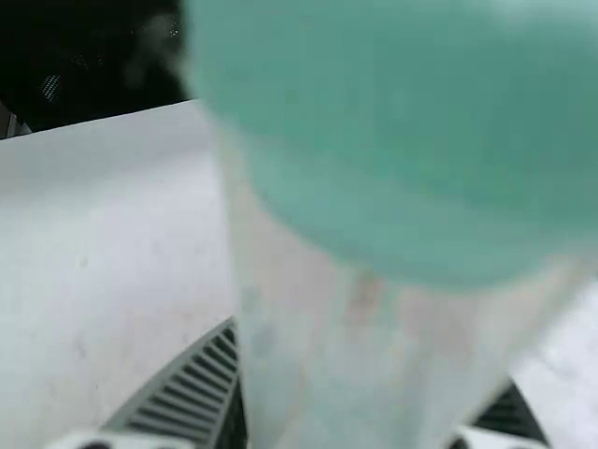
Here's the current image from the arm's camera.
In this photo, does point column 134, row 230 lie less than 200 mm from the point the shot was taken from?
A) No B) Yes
A)
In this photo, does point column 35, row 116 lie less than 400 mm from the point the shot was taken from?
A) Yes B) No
B)
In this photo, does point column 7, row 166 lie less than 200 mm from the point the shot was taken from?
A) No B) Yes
A)
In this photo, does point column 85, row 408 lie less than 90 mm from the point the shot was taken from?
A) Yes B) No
B)
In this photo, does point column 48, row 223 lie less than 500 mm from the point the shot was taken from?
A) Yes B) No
A)
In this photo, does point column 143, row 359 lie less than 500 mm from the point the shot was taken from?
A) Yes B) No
A)
